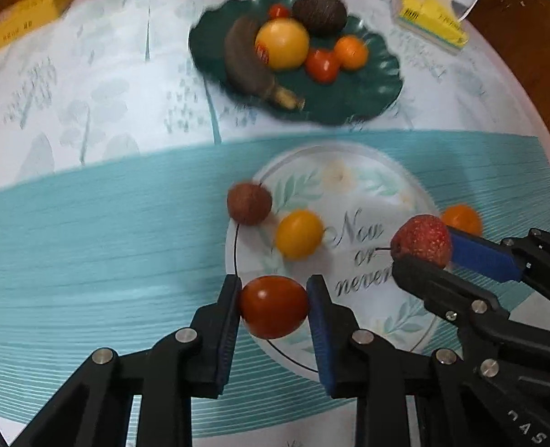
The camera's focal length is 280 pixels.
Looking through the camera, the blackened banana located at (249, 64) is about 22 centimeters away.
The z-distance from the camera to the dark avocado located at (319, 14) is 25 centimeters.
Ranking the red tomato located at (273, 305) and the dark green plate located at (380, 86) by depth, the farther comes out as the dark green plate.
